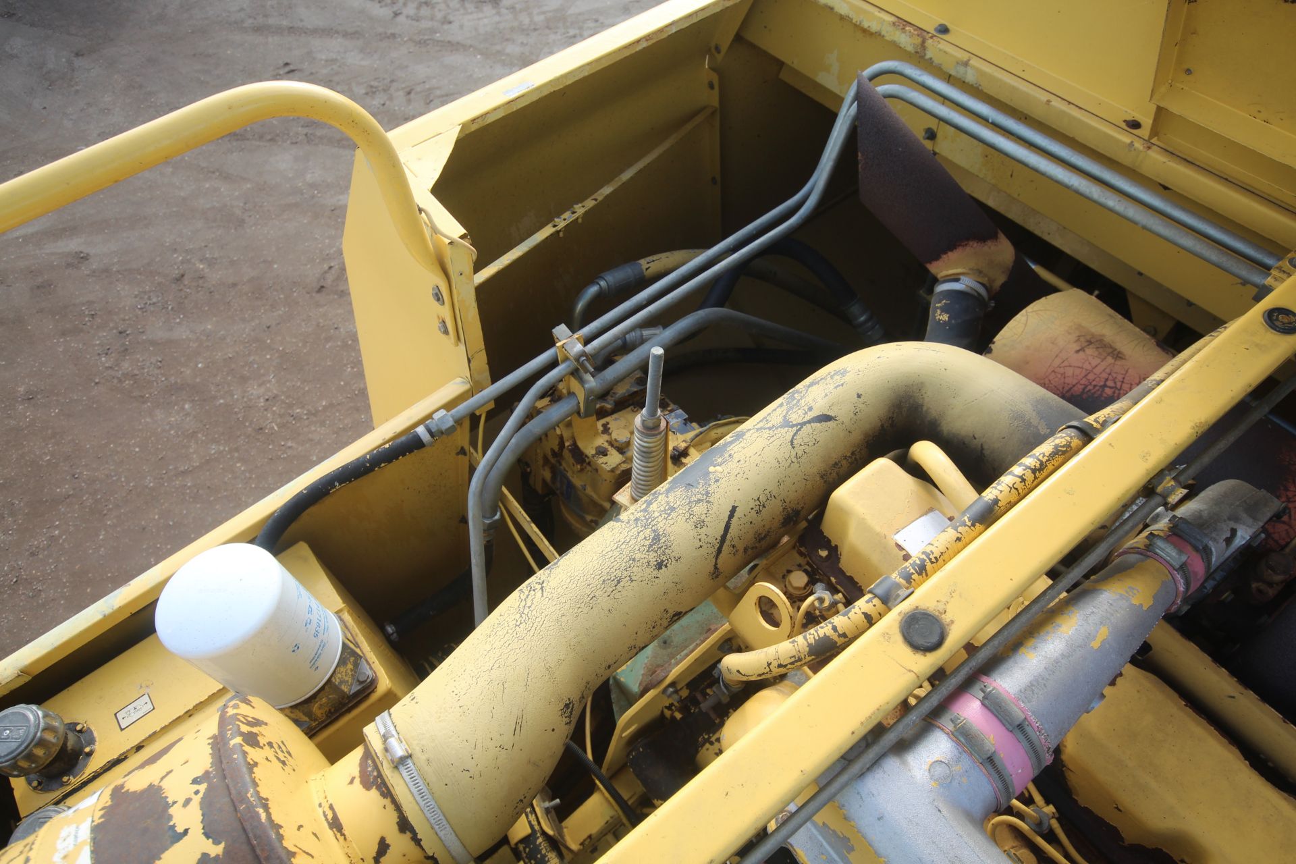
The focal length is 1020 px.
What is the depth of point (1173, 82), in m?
1.124
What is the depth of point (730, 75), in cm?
159.8
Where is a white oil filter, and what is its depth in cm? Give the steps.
Pixel: (249, 624)
Opposite edges: (171, 579), (332, 672)
Apparent span = √((332 − 171)² + (672 − 579)²) = 186 px
Actual span ≈ 16.1 cm
Distance = focal length × actual span / apparent span = 1020 × 16.1 / 186 = 88.3 cm
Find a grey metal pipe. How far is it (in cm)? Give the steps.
Pixel: (644, 314)
Opposite edges: (470, 566), (854, 88)
Apparent span = √((854 − 470)² + (566 − 88)²) = 613 px
Actual span ≈ 75.2 cm
Distance = focal length × actual span / apparent span = 1020 × 75.2 / 613 = 125.1 cm
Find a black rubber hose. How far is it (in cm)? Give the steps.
Pixel: (821, 273)
Opposite edges: (731, 270), (880, 324)
Apparent span = √((880 − 731)² + (324 − 270)²) = 158 px
Actual span ≈ 24.5 cm
Distance = focal length × actual span / apparent span = 1020 × 24.5 / 158 = 158.2 cm
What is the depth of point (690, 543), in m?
0.948
